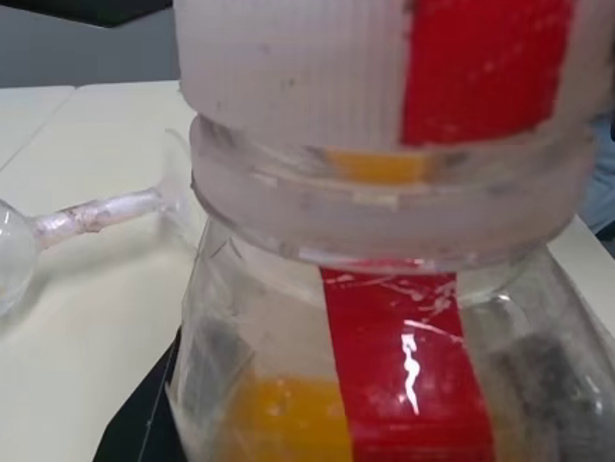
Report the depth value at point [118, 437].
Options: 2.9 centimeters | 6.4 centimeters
6.4 centimeters
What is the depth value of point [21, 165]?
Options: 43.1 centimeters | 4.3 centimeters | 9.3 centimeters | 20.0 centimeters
43.1 centimeters
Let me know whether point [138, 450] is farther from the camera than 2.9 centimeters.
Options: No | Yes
Yes
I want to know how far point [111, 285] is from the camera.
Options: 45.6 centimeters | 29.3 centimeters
29.3 centimeters
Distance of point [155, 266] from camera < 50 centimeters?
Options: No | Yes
Yes
